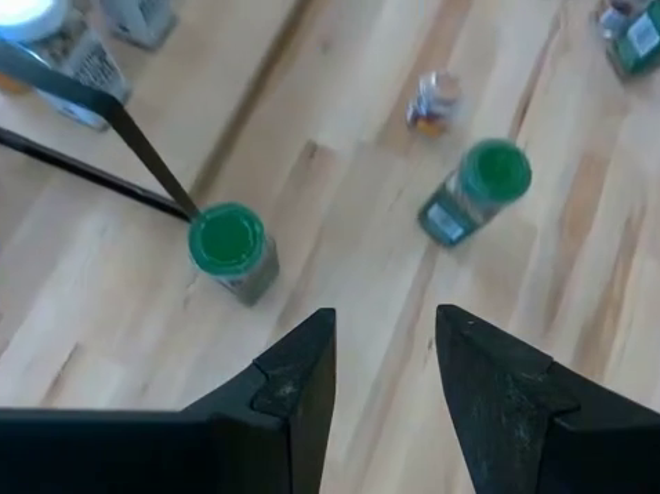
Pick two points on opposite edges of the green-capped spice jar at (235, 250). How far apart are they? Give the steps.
Actual span: about 4.1 cm
Edges: (211, 275), (262, 224)
Span in pixels = sqrt((262 - 211)^2 + (275 - 224)^2) = 72 px
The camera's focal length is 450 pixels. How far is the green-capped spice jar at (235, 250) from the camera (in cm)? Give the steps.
Depth = focal length * actual span / span in pixels = 450 * 4.1 / 72 = 25.6 cm
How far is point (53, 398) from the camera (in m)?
0.326
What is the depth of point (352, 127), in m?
0.401
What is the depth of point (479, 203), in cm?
29.1
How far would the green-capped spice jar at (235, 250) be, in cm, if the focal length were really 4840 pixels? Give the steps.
Depth = focal length * actual span / span in pixels = 4840 * 4.1 / 72 = 275.6 cm
